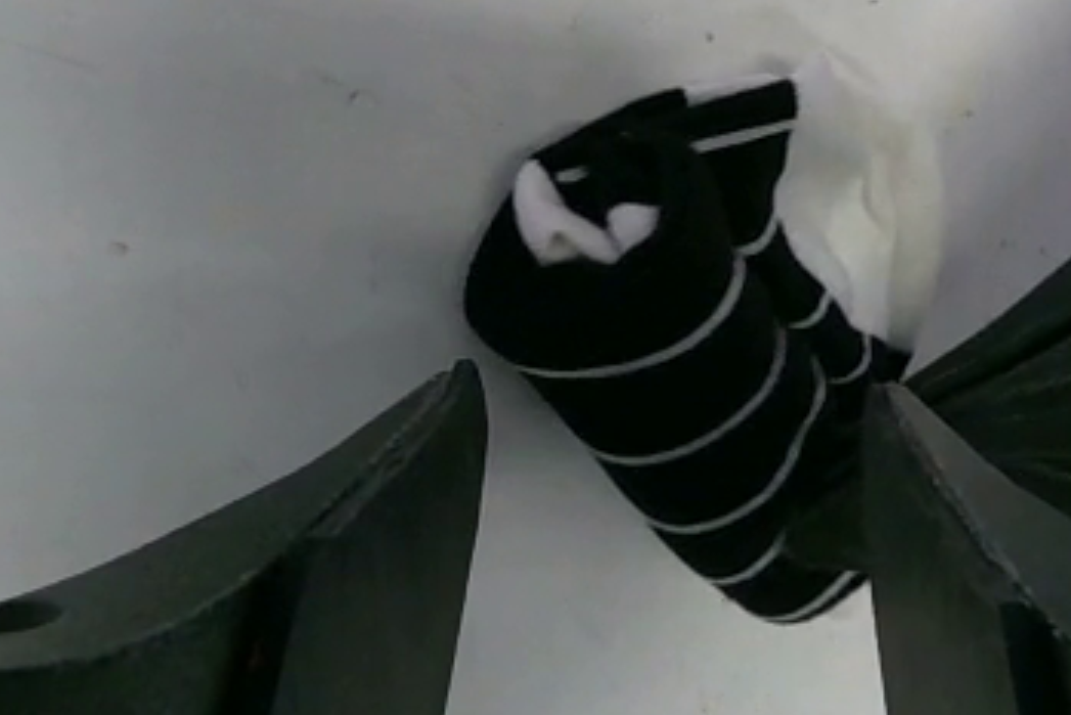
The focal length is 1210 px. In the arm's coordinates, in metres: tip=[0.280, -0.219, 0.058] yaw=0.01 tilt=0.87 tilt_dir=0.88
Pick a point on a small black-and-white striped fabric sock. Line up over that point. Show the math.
Small black-and-white striped fabric sock: at (639, 283)
Where the gripper would land: (555, 344)
Gap right in the picture ≈ 0.009 m
Gap up in the picture ≈ 0.010 m
Picture right, in the arm's axes = (cos(yaw), sin(yaw)) = (cos(0.01), sin(0.01)) = (1.000, 0.010)
Picture up, in the arm's axes = (-sin(yaw), cos(yaw)) = (-0.010, 1.000)
Move = gap right · picture right + gap up · picture up = 0.009 · (1.000, 0.010) + 0.010 · (-0.010, 1.000) = (0.009, 0.010) m
Target = tip + move = (0.280, -0.219) + (0.009, 0.010) = (0.289, -0.209) m
Length of the move = √(0.009² + 0.010²) = 0.013 m
Already lined up (within 0.02 m)? 0.013 < 0.02, so yes
